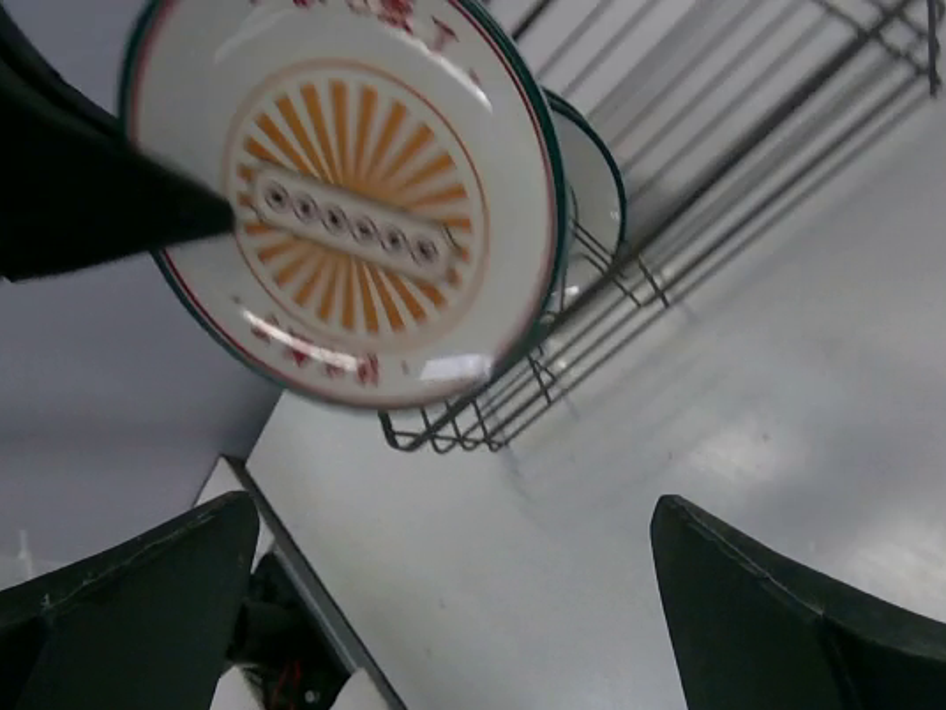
Operator: After flipping this image so left swaps with right, is the rack located at (745, 159) on the left or right?
Robot: Left
Operator: If this photo were printed mirror-reversed across a two-page spread, which page would the rack located at (745, 159) be on, right or left?
Robot: Left
